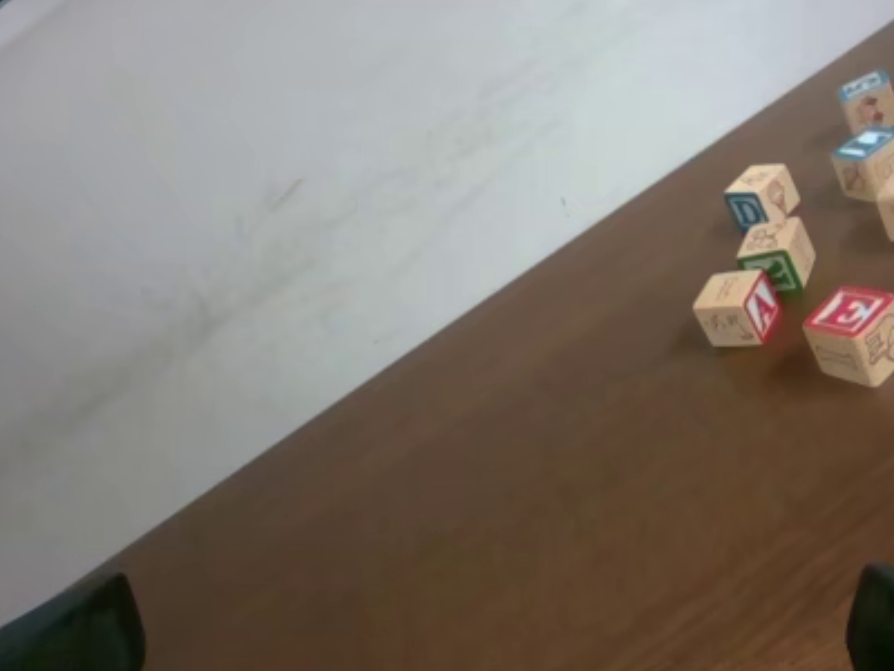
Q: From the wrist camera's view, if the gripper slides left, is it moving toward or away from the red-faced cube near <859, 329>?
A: away from
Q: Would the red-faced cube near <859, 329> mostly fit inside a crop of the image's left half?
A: no
